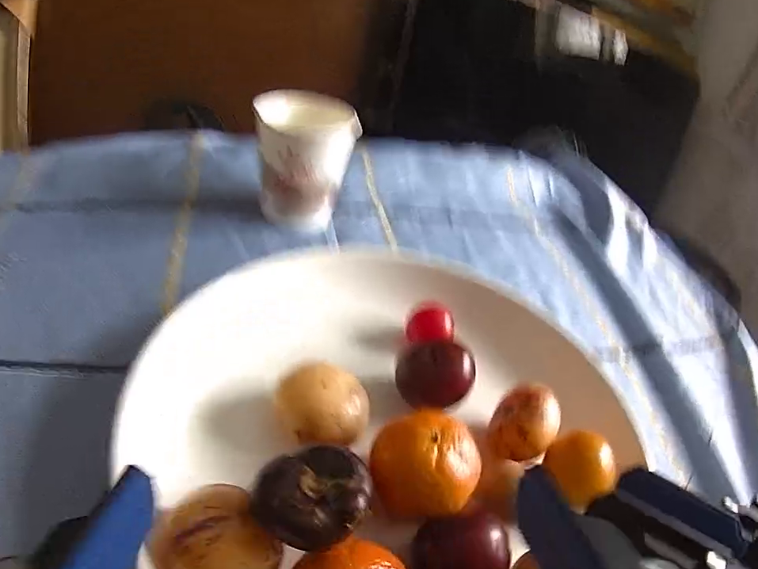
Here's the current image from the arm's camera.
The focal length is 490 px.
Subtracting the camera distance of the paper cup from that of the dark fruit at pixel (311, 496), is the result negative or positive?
negative
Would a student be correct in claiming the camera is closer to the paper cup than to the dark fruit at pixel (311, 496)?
no
